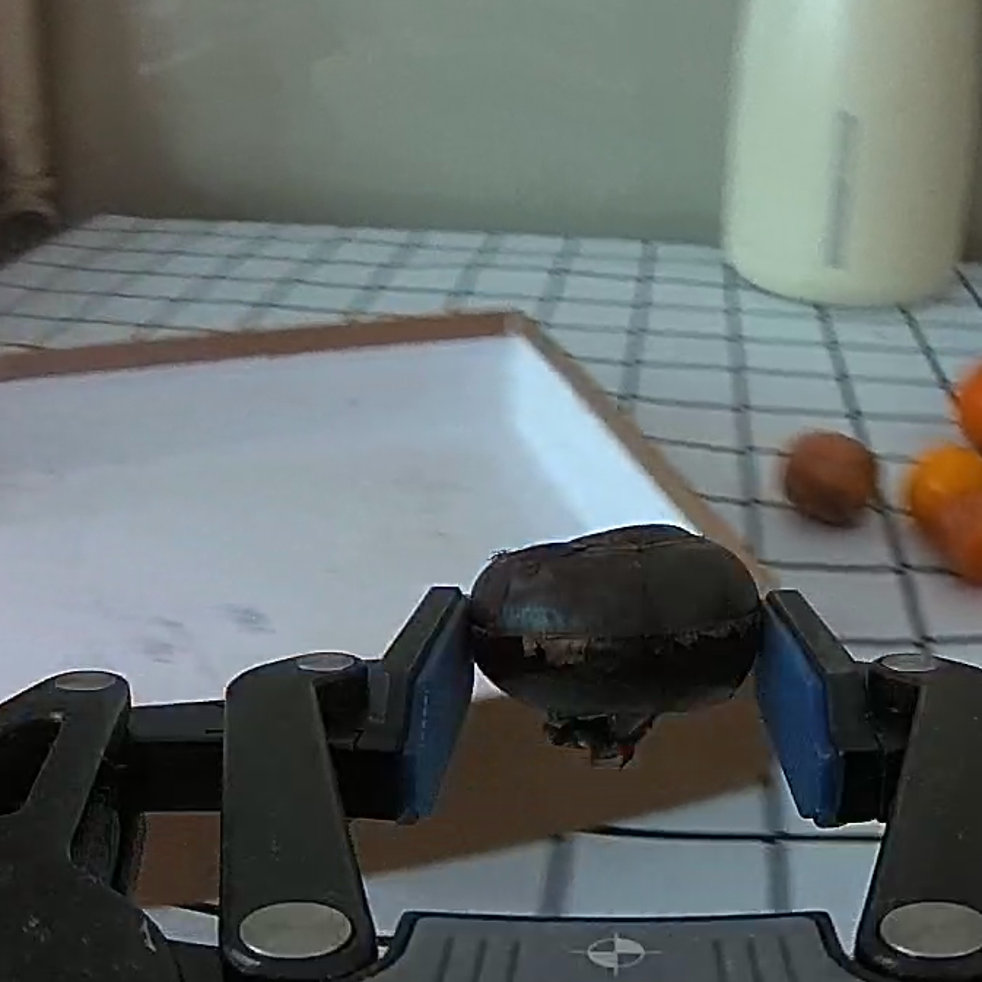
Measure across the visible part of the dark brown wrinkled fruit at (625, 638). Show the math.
Real span ~ 2.6 cm
Edges: (564, 542), (672, 711)
Span in the image = sqrt((672 - 564)**2 + (711 - 542)**2) = 201 px
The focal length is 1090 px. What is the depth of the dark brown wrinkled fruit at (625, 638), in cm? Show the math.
Distance from the camera = focal length * real span / span in the image = 1090 * 2.6 / 201 = 14.1 cm
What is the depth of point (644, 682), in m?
0.129
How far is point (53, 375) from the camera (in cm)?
34.4
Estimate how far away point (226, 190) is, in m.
0.710
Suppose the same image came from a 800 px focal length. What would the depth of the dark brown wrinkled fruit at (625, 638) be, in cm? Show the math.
Distance from the camera = focal length * real span / span in the image = 800 * 2.6 / 201 = 10.3 cm
